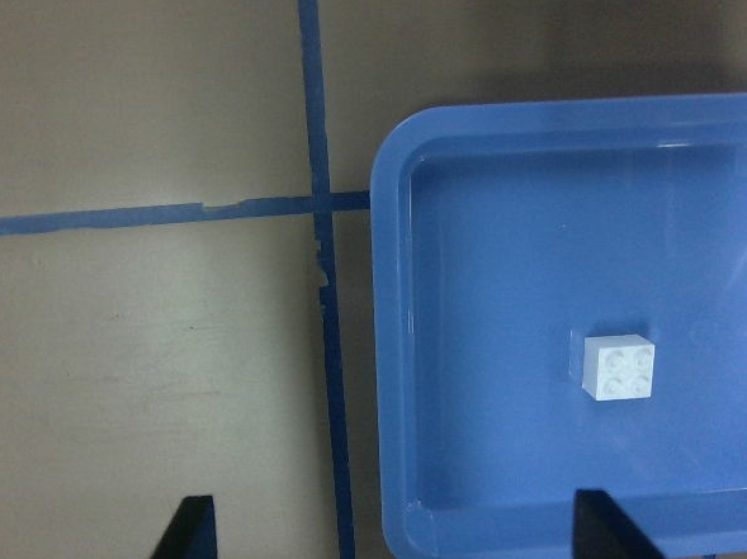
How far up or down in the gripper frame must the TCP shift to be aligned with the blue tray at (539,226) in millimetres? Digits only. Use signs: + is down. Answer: -76
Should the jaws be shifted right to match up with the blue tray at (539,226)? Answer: yes
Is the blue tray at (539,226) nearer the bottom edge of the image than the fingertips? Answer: no
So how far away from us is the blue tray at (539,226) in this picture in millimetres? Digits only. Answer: 328
